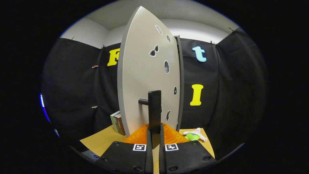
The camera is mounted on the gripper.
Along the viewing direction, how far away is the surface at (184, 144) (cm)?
Approximately 6.2 cm.
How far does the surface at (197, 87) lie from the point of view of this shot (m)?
Maybe 0.956 m.
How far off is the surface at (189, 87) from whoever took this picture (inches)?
The surface at (189, 87) sits about 38.0 in away.
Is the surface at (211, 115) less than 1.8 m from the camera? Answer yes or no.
Yes.
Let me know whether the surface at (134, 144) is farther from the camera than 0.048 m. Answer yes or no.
Yes.
